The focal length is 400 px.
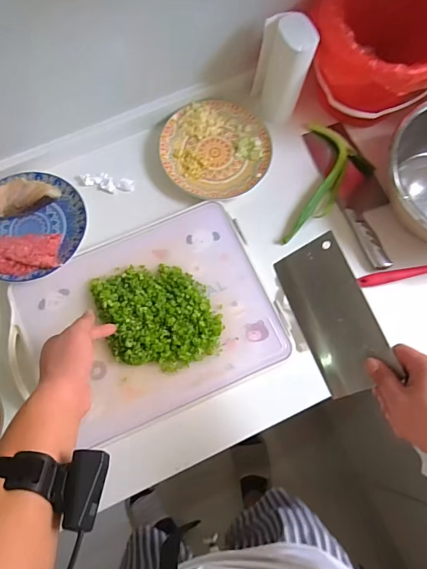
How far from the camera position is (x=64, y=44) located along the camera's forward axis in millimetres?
700

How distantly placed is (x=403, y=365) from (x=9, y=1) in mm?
776

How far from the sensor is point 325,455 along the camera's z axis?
1479 millimetres

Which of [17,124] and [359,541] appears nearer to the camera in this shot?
[17,124]

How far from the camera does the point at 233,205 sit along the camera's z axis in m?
0.737

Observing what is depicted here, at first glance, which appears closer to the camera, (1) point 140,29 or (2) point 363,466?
(1) point 140,29

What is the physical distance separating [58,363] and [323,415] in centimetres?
125.7

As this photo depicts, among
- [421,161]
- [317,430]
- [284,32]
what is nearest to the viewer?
[284,32]

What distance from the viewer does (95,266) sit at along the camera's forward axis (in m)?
0.686

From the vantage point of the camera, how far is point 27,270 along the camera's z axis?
664 mm

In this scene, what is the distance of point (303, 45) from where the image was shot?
66.3cm

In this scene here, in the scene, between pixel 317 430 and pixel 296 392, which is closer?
pixel 296 392

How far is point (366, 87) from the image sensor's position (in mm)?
705

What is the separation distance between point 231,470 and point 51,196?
1.102 meters

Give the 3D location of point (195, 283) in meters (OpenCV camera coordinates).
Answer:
(-0.031, -0.001, 0.687)

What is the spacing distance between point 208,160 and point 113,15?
0.916 feet

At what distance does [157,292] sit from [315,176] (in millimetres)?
376

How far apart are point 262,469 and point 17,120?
125.3 cm

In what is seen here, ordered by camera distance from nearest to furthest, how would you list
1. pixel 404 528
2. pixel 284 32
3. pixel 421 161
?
pixel 284 32 → pixel 421 161 → pixel 404 528

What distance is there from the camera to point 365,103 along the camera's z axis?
739mm

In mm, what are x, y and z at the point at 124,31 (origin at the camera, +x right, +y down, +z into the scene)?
(-153, -432, 715)

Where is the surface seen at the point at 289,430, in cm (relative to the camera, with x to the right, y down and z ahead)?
(30.0, 57.8, 157.2)

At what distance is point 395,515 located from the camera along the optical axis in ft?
4.215
